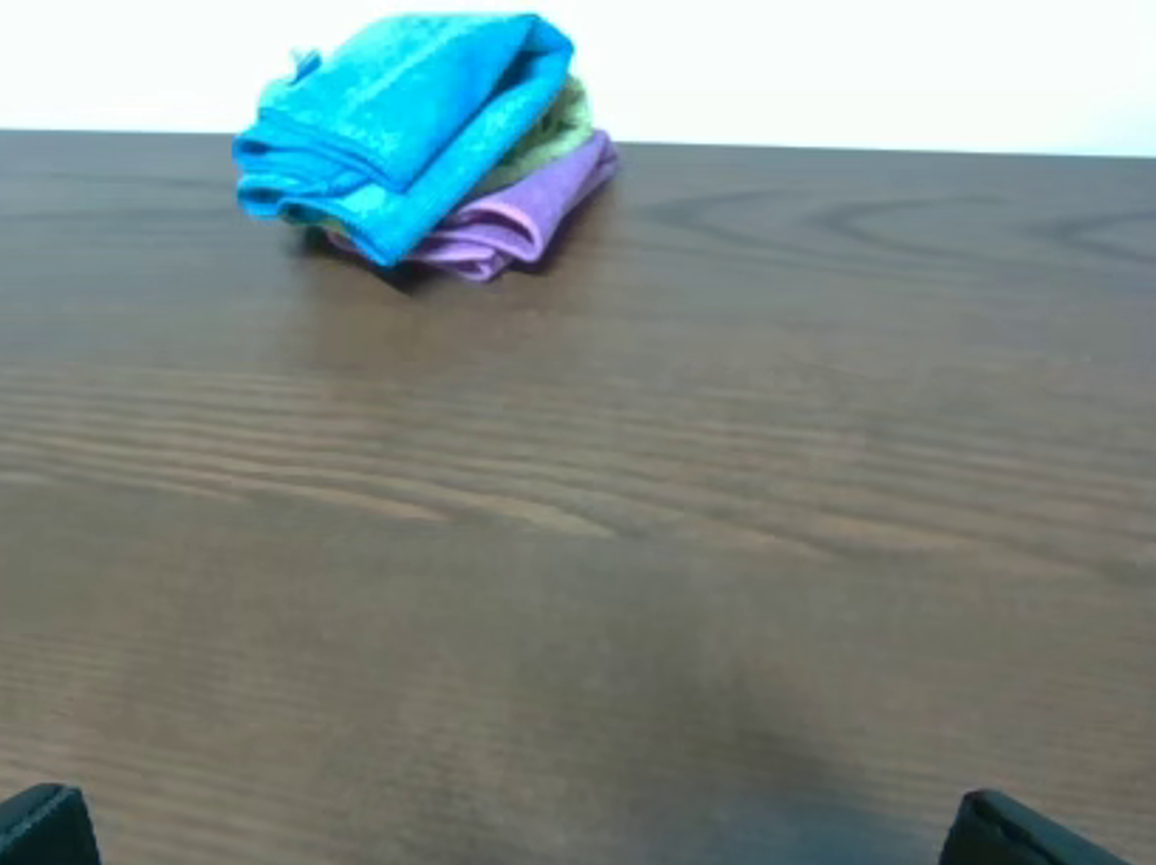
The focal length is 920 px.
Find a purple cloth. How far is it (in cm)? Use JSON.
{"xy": [493, 236], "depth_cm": 44.3}
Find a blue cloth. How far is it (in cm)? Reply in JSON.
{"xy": [394, 122], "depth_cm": 41.2}
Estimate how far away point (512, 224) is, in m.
0.447
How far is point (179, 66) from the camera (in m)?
0.628
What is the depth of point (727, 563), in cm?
31.3
